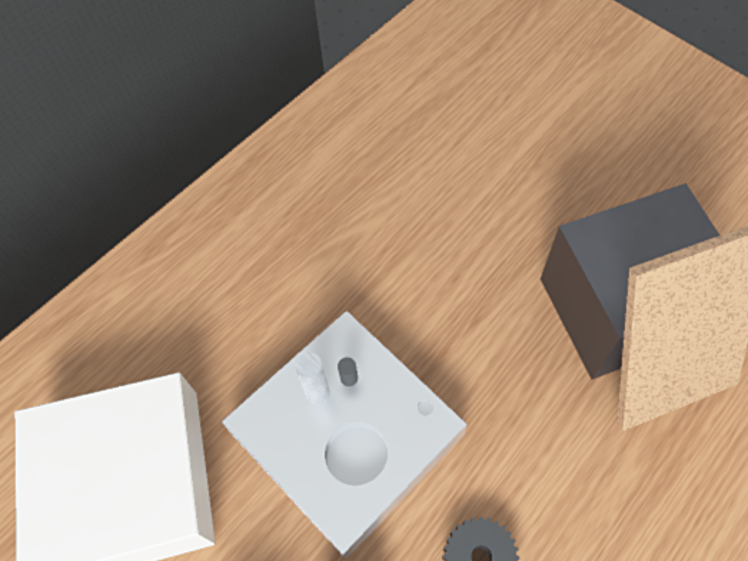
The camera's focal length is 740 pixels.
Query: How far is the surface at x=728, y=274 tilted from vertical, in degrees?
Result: 23°
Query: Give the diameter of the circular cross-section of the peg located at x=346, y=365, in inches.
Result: 0.4 in
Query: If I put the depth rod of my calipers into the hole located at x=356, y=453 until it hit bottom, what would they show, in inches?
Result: 0.5 in
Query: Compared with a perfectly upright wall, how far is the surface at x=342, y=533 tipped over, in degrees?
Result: 90°
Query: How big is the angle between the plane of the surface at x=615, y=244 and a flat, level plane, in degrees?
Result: 0°
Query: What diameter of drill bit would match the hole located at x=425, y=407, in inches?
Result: 0.4 in
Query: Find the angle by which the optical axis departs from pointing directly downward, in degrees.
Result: 26°
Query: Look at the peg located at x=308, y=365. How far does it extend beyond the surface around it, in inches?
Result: 2.0 in
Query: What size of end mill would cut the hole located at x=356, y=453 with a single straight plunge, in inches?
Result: 1.5 in
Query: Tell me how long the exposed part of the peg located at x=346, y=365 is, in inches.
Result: 0.9 in
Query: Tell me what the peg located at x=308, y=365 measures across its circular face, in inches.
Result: 0.6 in
